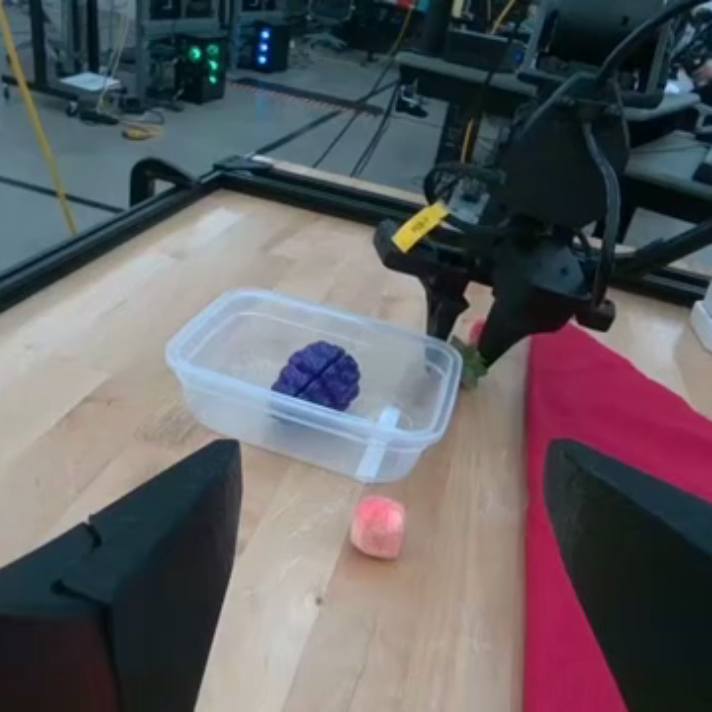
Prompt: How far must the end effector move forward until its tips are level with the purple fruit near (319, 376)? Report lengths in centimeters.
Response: Close to 27.5 cm.

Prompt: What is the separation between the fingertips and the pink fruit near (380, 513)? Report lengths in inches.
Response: About 8.9 in straight-line.

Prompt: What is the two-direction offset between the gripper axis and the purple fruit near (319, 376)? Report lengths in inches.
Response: The alignment correction needed for the purple fruit near (319, 376) in the tool frame is 0.9 in to the left and 3.5 in down.

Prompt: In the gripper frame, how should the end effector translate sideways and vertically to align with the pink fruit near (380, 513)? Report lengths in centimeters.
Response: To line the gripper up with the pink fruit near (380, 513) in its own frame, it should move 1.0 cm to the right and 12.9 cm down.

